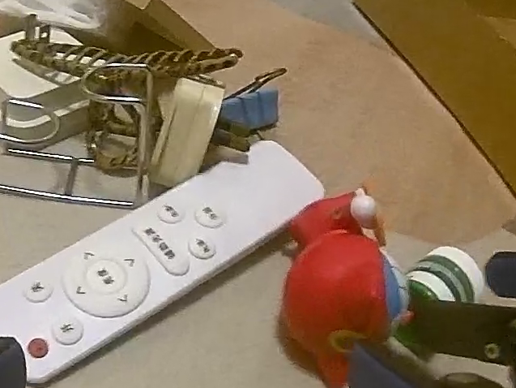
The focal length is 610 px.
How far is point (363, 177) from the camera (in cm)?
29.4
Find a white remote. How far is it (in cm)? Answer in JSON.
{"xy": [104, 284], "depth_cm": 20.9}
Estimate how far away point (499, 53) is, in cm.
29.7
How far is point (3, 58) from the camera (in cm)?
27.6
